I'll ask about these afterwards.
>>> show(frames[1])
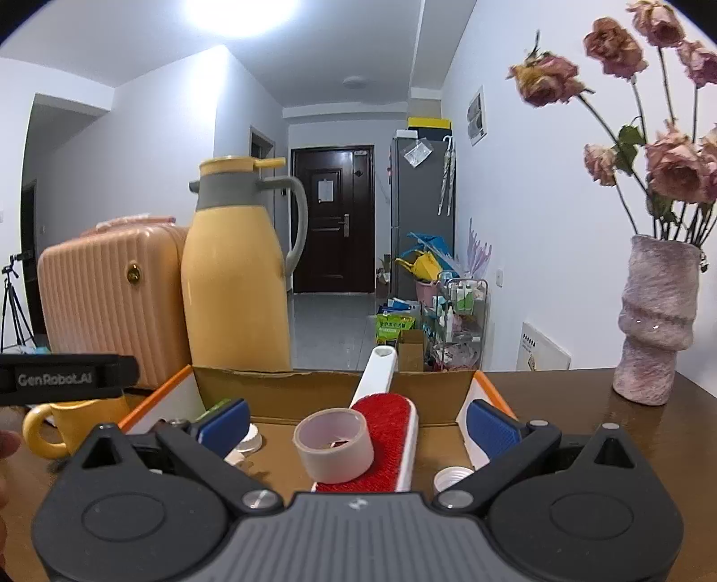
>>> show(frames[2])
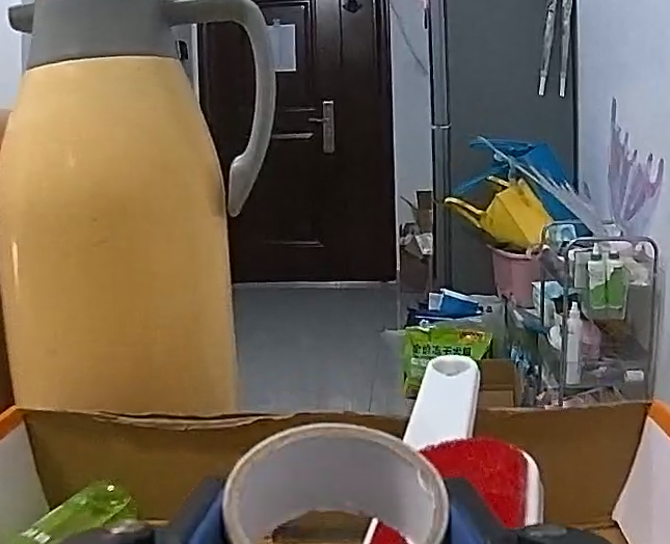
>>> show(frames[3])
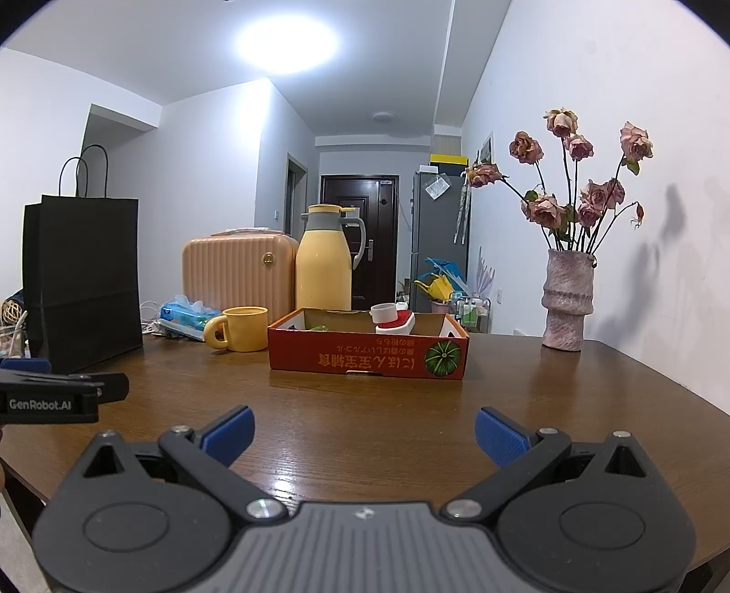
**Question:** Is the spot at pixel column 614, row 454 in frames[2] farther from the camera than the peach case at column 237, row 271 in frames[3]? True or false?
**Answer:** False.

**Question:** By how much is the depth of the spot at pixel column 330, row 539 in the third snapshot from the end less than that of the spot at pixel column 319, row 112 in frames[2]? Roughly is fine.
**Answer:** 4.5 m.

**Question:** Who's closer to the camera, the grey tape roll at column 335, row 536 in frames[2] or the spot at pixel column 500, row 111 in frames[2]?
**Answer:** The grey tape roll at column 335, row 536 in frames[2].

